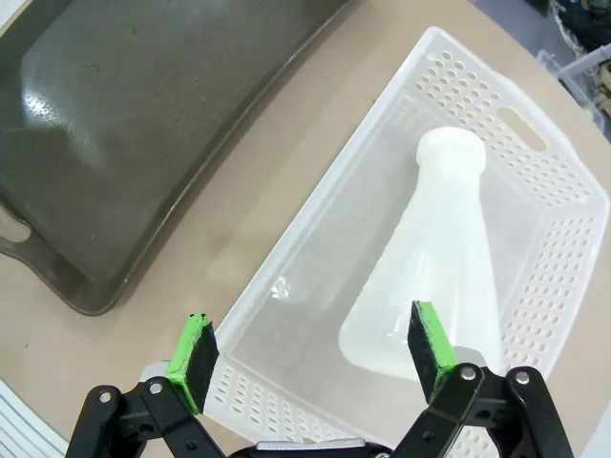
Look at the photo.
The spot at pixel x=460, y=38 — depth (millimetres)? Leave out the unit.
294
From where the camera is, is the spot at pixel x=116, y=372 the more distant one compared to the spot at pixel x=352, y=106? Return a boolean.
false
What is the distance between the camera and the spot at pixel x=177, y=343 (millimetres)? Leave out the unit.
237
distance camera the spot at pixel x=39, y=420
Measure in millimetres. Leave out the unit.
209
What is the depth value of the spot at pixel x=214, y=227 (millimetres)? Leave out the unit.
247
